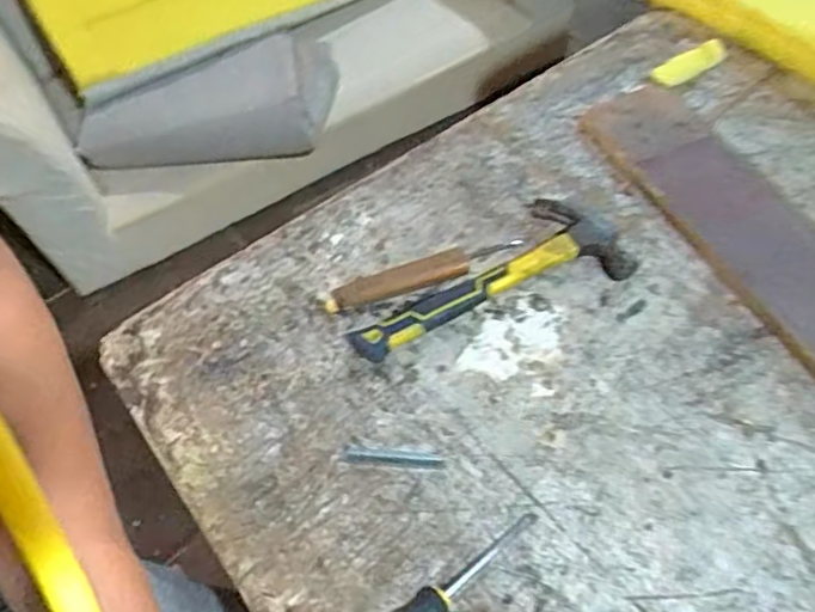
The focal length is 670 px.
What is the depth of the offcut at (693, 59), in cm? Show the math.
Edges: (653, 80), (724, 45)
Actual size: about 9.7 cm
Apparent size = sqrt((724 - 653)^2 + (80 - 45)^2) = 79 px
Distance from the camera = focal length * actual size / apparent size = 670 * 9.7 / 79 = 82.3 cm
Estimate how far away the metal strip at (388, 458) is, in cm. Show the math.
Edges: (342, 453), (446, 462)
Actual size: about 8.9 cm
Apparent size = sqrt((446 - 342)^2 + (462 - 453)^2) = 104 px
Distance from the camera = focal length * actual size / apparent size = 670 * 8.9 / 104 = 57.3 cm
